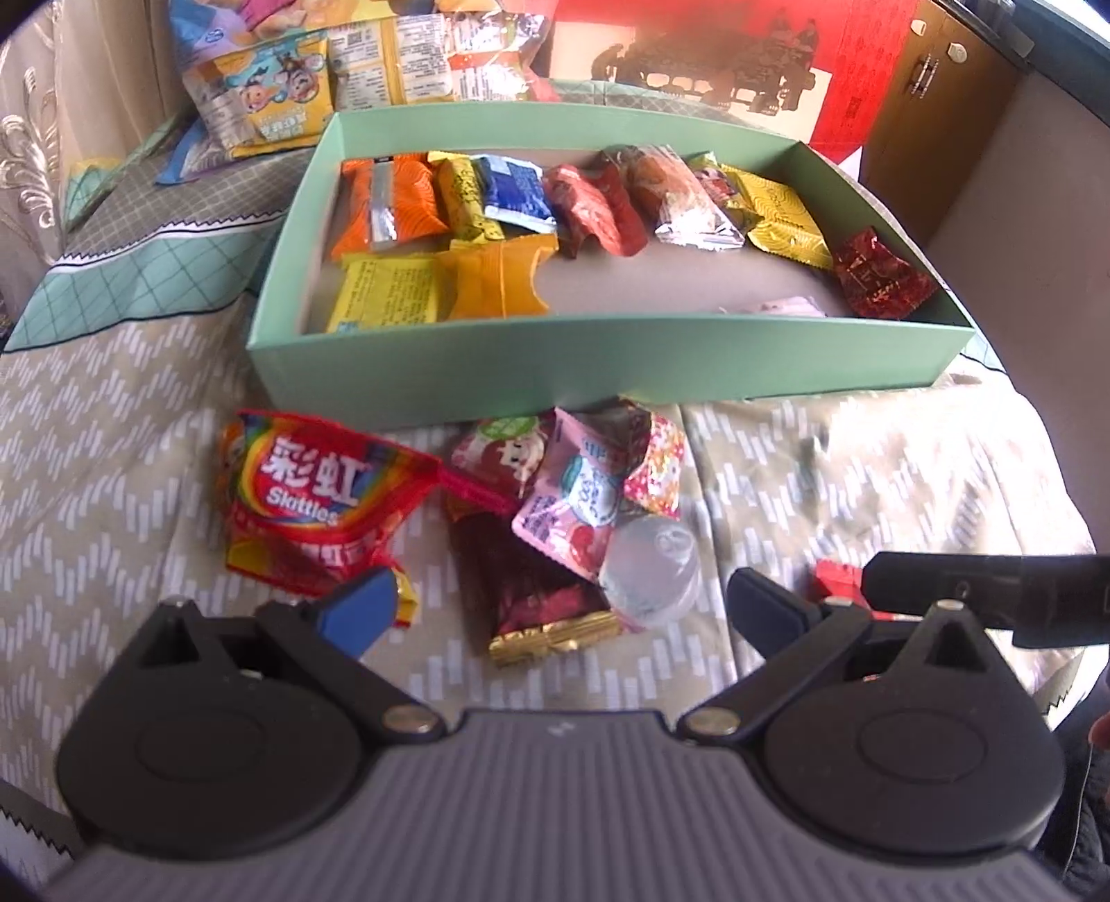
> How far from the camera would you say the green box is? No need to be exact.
7 inches from the camera.
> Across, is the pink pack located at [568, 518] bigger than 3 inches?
no
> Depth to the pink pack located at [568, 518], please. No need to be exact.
Somewhere near 7 inches.
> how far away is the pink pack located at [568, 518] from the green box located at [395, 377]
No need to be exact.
Around 3 inches.
